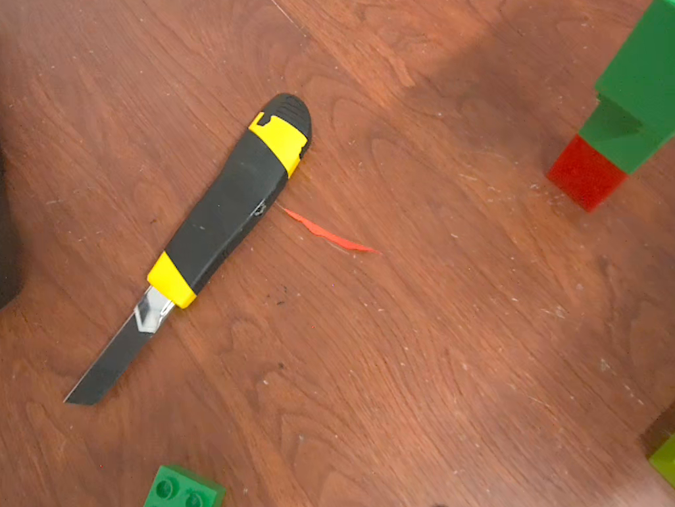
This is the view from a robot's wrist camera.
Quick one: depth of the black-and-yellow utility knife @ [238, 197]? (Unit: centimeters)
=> 26.2
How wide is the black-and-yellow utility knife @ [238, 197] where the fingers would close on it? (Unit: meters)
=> 0.031
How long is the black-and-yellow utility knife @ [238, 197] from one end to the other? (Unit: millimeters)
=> 204
